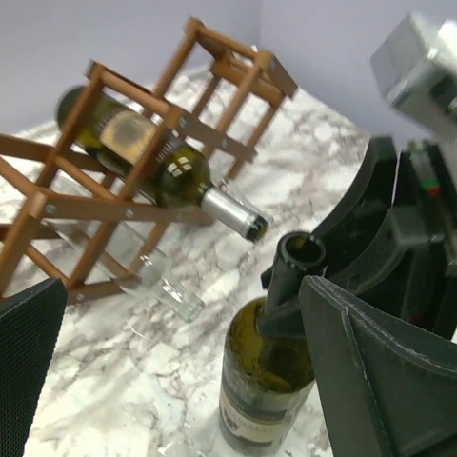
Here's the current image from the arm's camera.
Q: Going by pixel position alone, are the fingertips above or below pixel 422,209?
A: Below
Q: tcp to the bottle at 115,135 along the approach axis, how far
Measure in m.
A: ~0.293 meters
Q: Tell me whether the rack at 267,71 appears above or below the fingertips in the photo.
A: Above
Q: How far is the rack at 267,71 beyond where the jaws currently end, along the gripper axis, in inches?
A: ~15.2 inches
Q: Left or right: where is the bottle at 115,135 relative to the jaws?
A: Left
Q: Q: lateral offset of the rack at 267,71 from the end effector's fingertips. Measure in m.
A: 0.089 meters right
